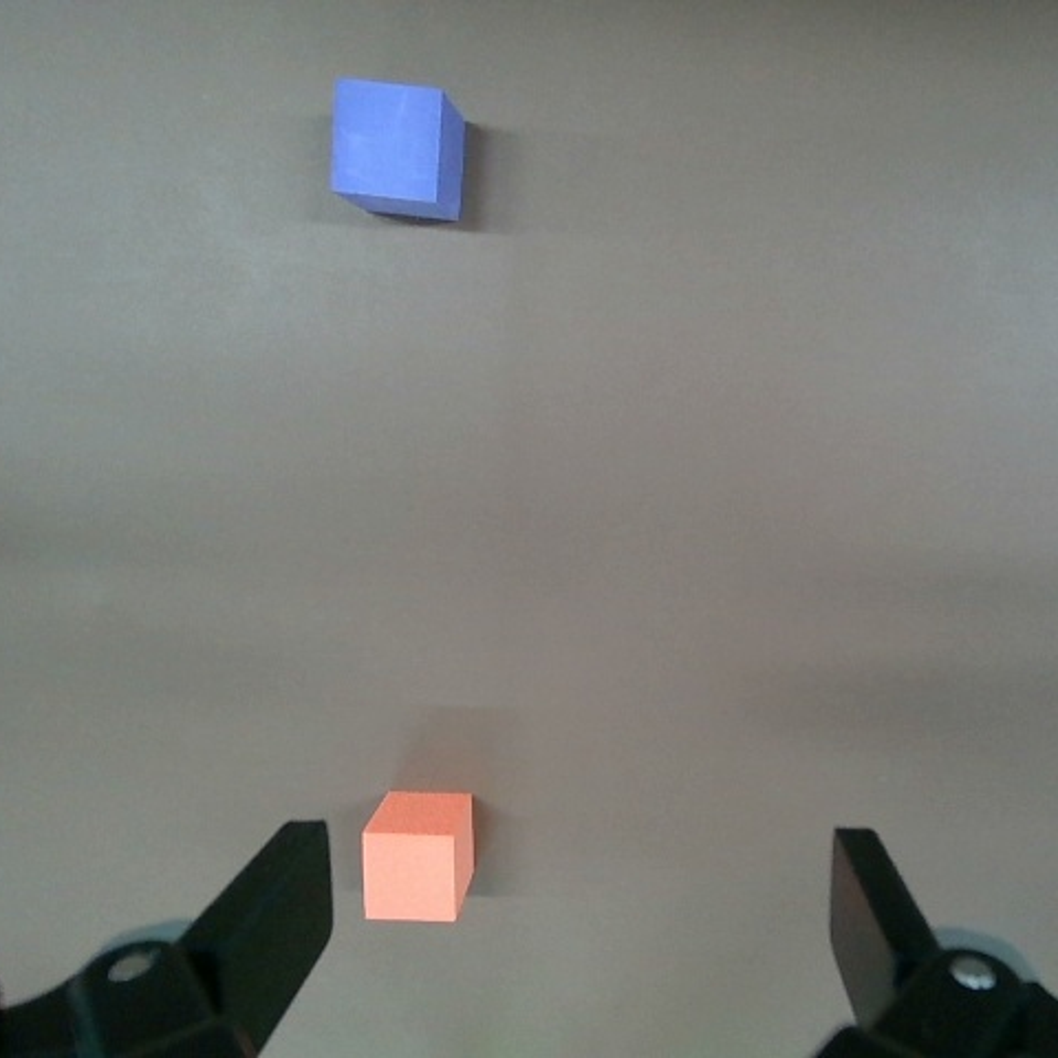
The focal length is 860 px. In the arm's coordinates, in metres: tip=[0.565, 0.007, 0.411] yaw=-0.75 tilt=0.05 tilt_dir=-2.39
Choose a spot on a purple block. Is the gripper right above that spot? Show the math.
Purple block: at (400, 148)
Going straight down, the gripper lands at: (624, 520)
Gap right in the image ≈ -0.122 m
Gap up in the image ≈ 0.220 m
Image right, in the arm's axes = (cos(yaw), sin(yaw)) = (cos(-0.75), sin(-0.75)) = (0.732, -0.682)
Image up, in the arm's axes = (-sin(yaw), cos(yaw)) = (0.682, 0.732)
Move = gap right * image right + gap up * image up = -0.122 * (0.732, -0.682) + 0.220 * (0.682, 0.732) = (0.061, 0.244) m
Target = tip + move = (0.565, 0.007) + (0.061, 0.244) = (0.626, 0.251) m
Distance to move = sqrt(0.061^2 + 0.244^2) = 0.252 m
Lined up (within 0.02 m)? 0.252 >= 0.02, so no
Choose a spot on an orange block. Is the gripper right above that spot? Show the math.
Orange block: at (419, 856)
Going straight down, the gripper lands at: (624, 520)
Gap right in the image ≈ -0.136 m
Gap up in the image ≈ -0.212 m
Image right, in the arm's axes = (cos(yaw), sin(yaw)) = (cos(-0.75), sin(-0.75)) = (0.732, -0.682)
Image up, in the arm's axes = (-sin(yaw), cos(yaw)) = (0.682, 0.732)
Move = gap right * image right + gap up * image up = -0.136 * (0.732, -0.682) + (-0.212) * (0.682, 0.732) = (-0.244, -0.062) m
Target = tip + move = (0.565, 0.007) + (-0.244, -0.062) = (0.321, -0.055) m
Distance to move = sqrt((-0.244)^2 + (-0.062)^2) = 0.252 m
Lined up (within 0.02 m)? 0.252 >= 0.02, so no
